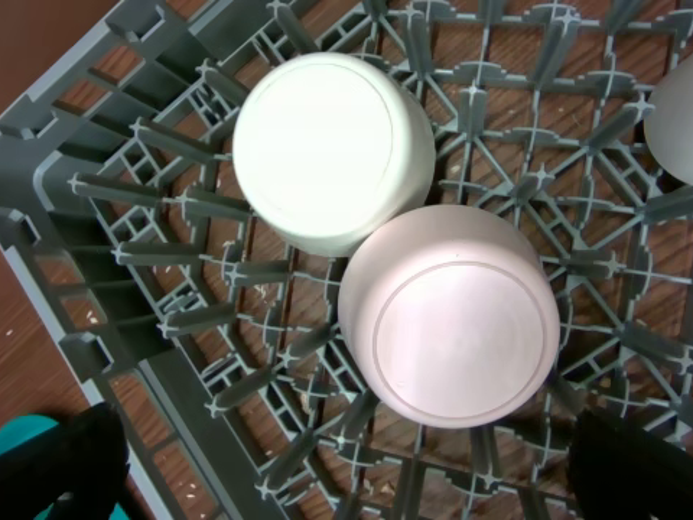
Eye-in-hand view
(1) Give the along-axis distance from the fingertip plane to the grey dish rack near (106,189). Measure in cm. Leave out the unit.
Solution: 21.3
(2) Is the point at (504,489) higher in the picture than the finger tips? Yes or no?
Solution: No
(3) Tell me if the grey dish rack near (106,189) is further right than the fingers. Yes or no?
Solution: No
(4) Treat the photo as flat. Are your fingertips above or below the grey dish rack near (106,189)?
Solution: Below
